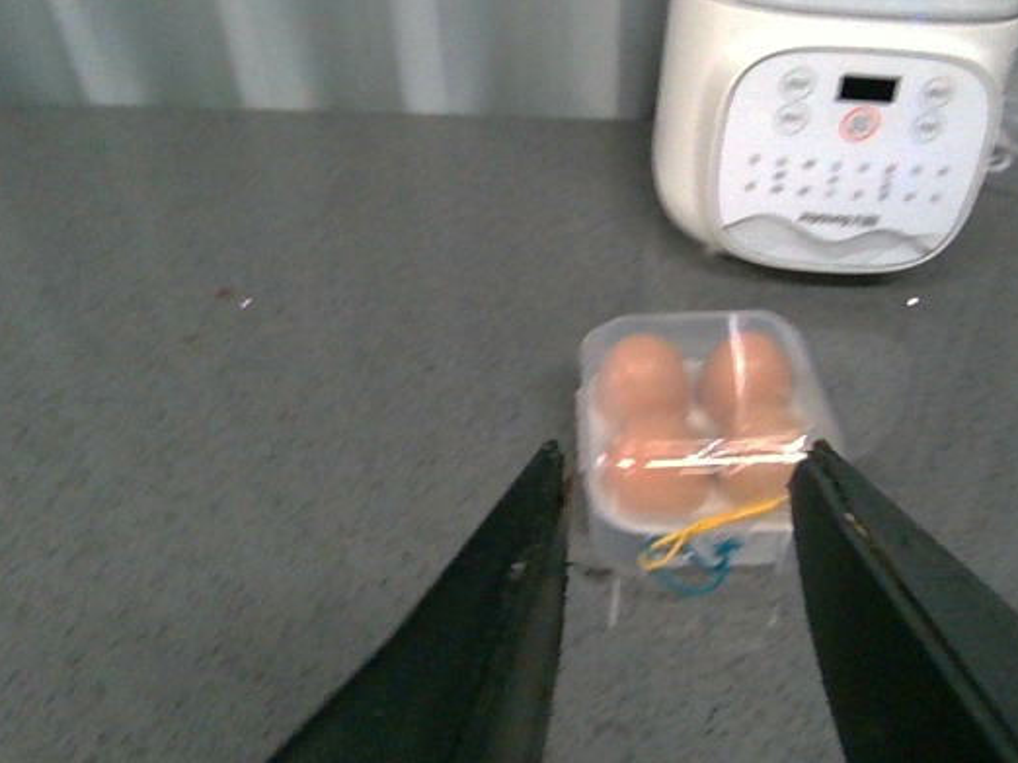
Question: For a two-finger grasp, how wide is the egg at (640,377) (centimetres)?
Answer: 4.1 cm.

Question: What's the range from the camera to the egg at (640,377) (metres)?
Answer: 0.326 m.

